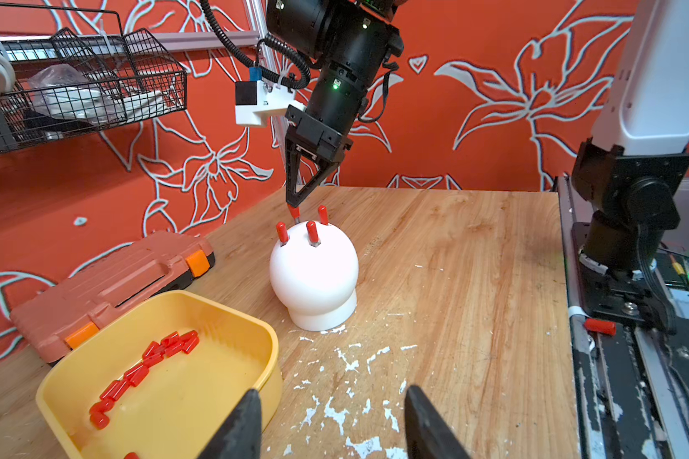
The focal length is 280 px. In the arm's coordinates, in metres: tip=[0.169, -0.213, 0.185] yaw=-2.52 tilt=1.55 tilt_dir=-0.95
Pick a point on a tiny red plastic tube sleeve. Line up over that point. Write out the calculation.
Tiny red plastic tube sleeve: at (595, 325)
Going straight down, the gripper lands: below the picture
Gap right in the picture ≈ 0.252 m
Gap up in the picture ≈ 0.161 m
Picture right, in the arm's axes = (cos(yaw), sin(yaw)) = (cos(-2.52), sin(-2.52)) = (-0.813, -0.582)
Picture up, in the arm's axes = (-sin(yaw), cos(yaw)) = (0.582, -0.813)
Move = gap right × picture right + gap up × picture up = 0.252 × (-0.813, -0.582) + 0.161 × (0.582, -0.813) = (-0.111, -0.278) m
Goal = tip + move = (0.169, -0.213) + (-0.111, -0.278) = (0.058, -0.491) m
Distance to move = √((-0.111)² + (-0.278)²) = 0.299 m
Lined up before moving (within 0.02 m)? 0.299 ≥ 0.02, so no
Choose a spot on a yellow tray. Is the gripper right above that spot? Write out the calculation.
Yellow tray: at (169, 413)
Going straight down, the gripper lands: below the picture
Gap right in the picture ≈ -0.212 m
Gap up in the picture ≈ 0.126 m
Picture right, in the arm's axes = (cos(yaw), sin(yaw)) = (cos(-2.52), sin(-2.52)) = (-0.813, -0.582)
Picture up, in the arm's axes = (-sin(yaw), cos(yaw)) = (0.582, -0.813)
Move = gap right × picture right + gap up × picture up = -0.212 × (-0.813, -0.582) + 0.126 × (0.582, -0.813) = (0.246, 0.021) m
Goal = tip + move = (0.169, -0.213) + (0.246, 0.021) = (0.415, -0.192) m
Distance to move = √(0.246² + 0.021²) = 0.247 m
Lined up (within 0.02 m)? 0.247 ≥ 0.02, so no
